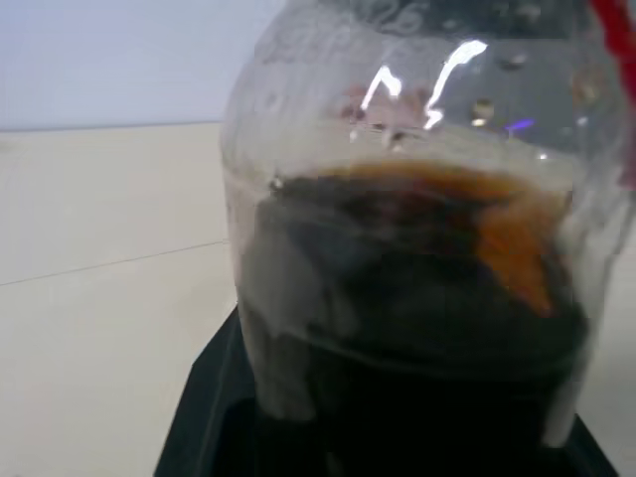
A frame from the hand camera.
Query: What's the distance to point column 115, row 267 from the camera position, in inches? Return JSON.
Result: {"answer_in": 10.1}
